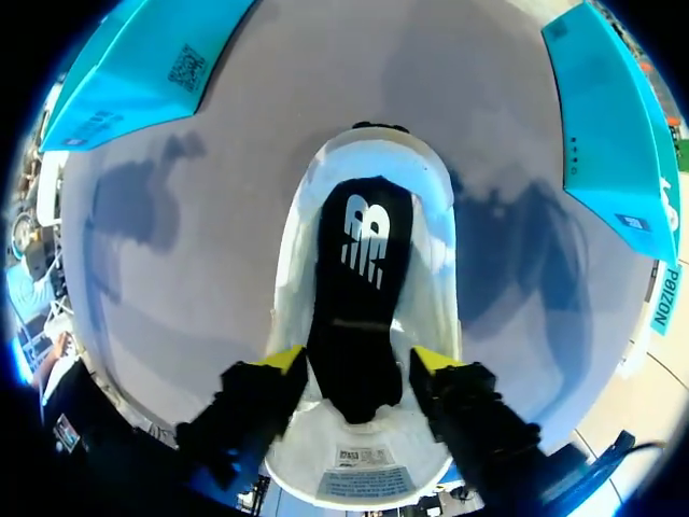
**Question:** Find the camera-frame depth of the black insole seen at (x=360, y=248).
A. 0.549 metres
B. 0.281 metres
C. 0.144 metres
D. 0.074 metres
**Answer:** C. 0.144 metres

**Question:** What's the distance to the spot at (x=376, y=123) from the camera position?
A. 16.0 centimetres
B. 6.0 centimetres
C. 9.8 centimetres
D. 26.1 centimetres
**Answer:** A. 16.0 centimetres

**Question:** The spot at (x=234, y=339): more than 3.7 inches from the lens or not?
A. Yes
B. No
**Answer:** A. Yes

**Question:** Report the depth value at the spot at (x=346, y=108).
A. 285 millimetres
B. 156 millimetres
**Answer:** B. 156 millimetres

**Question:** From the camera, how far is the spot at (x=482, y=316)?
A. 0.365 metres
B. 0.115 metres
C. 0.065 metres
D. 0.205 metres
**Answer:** D. 0.205 metres

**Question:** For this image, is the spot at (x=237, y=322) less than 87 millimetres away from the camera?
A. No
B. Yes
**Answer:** A. No

